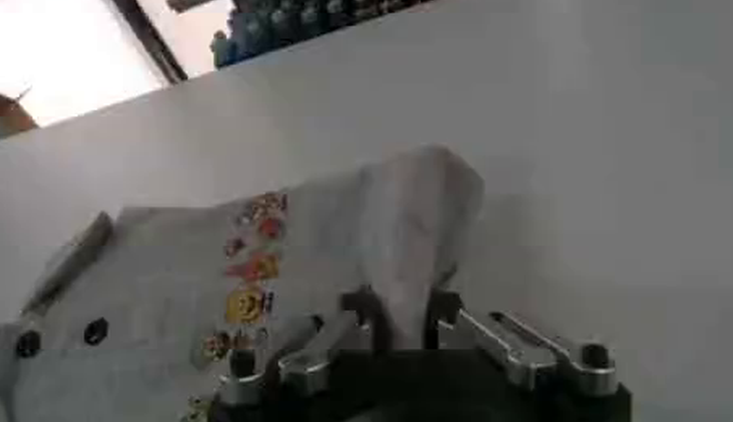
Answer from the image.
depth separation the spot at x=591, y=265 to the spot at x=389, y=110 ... 15.6 cm
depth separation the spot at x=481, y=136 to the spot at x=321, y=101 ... 11.8 cm
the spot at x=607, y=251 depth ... 22.6 cm
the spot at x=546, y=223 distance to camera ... 24.9 cm
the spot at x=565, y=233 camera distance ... 24.1 cm
